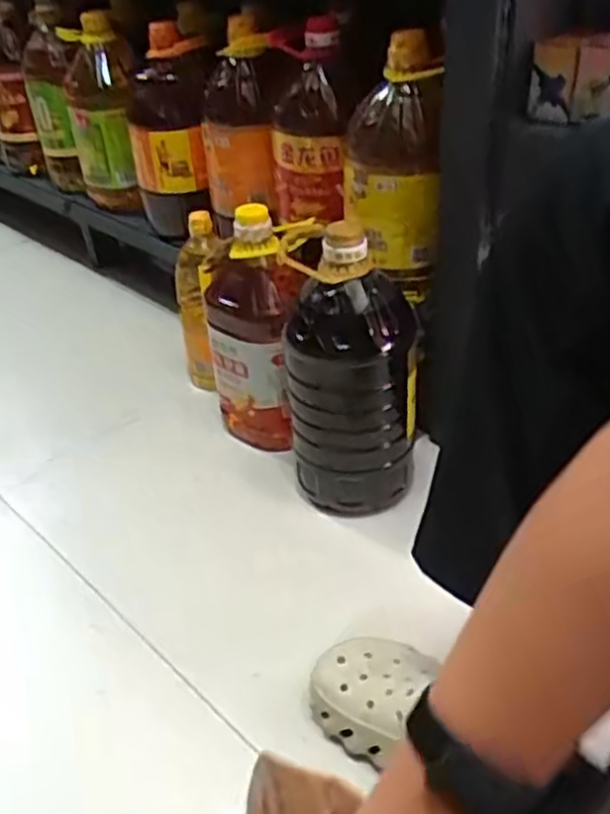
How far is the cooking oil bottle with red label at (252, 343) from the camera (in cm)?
100.7
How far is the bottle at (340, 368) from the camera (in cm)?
88.1
